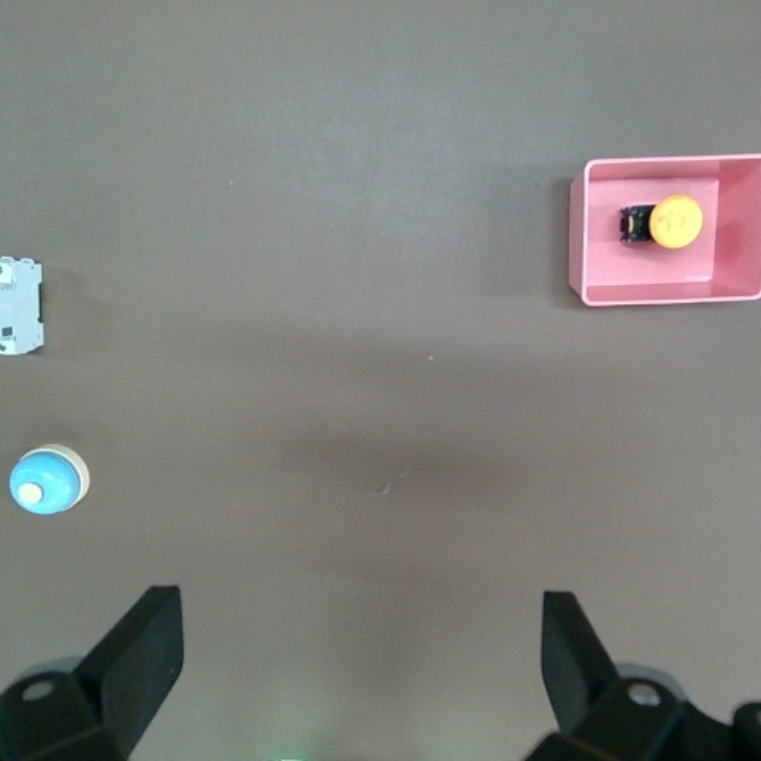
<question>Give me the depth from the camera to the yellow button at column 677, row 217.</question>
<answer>roughly 45.0 centimetres</answer>
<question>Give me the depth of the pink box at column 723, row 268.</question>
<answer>roughly 52.4 centimetres</answer>
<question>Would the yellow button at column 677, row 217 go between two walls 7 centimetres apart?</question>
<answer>yep</answer>
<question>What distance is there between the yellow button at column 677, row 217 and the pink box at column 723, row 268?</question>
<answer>roughly 10.6 centimetres</answer>
